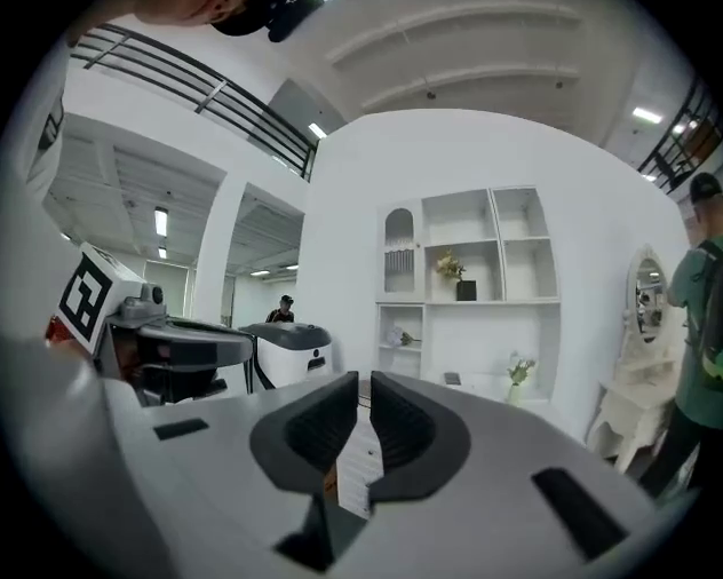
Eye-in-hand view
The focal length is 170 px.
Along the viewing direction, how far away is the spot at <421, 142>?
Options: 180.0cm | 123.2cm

123.2cm

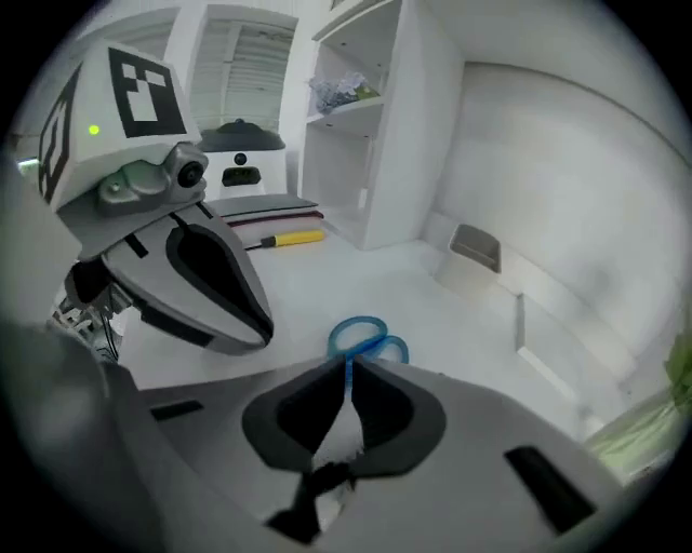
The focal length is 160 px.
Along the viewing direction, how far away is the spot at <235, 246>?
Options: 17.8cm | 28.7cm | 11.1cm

11.1cm

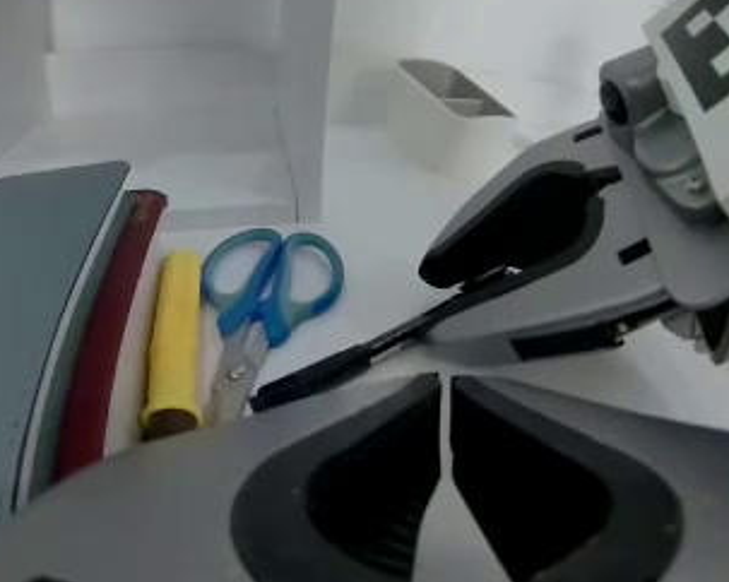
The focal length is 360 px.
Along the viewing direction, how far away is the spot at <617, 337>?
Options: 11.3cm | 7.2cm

11.3cm

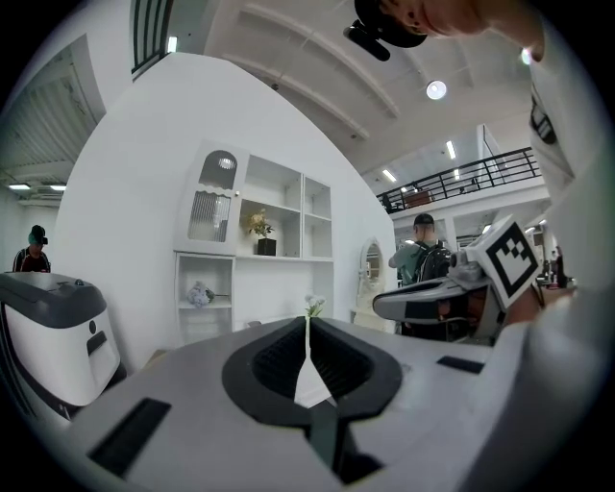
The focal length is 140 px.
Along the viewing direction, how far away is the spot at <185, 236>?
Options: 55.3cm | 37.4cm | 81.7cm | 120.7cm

55.3cm

